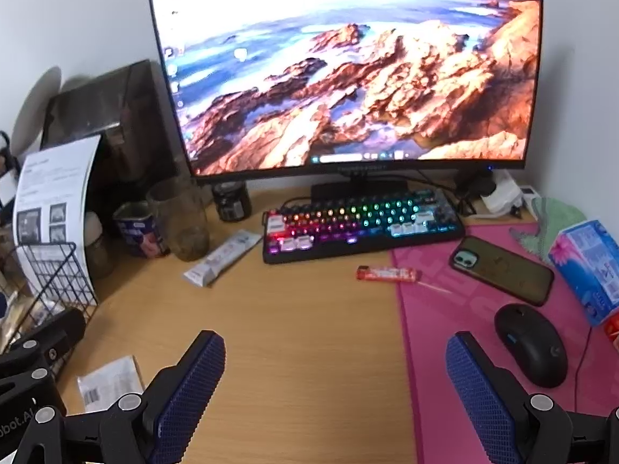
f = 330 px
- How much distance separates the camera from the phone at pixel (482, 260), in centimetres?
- Maybe 44.2 cm.
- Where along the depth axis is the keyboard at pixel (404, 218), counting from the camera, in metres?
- 0.507 m.
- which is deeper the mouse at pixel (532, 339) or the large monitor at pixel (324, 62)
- Farther: the large monitor
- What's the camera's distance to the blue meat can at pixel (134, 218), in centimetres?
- Estimated at 47.0 cm.
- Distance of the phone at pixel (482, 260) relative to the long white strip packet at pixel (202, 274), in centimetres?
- I'd say 40.8 cm.
